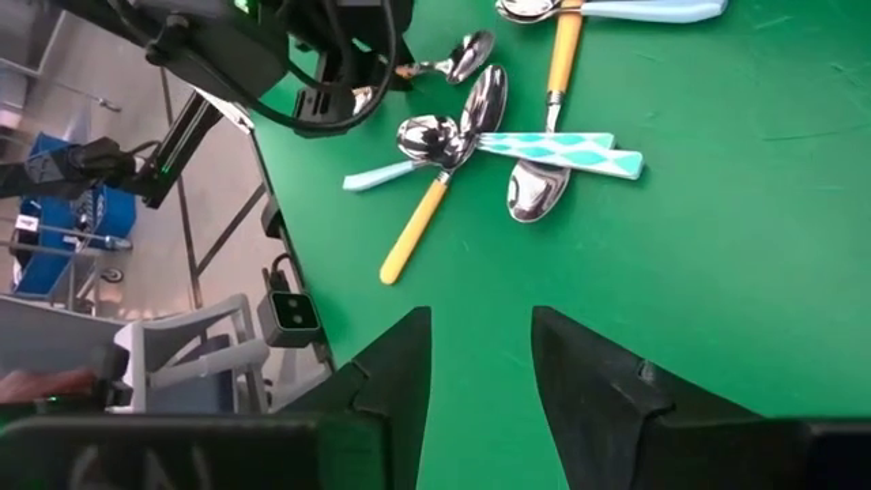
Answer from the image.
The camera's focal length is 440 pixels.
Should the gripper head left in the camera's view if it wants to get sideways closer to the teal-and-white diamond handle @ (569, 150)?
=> No
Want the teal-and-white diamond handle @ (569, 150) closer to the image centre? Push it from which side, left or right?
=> Right
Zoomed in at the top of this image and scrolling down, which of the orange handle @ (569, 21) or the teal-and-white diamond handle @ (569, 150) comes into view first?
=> The orange handle
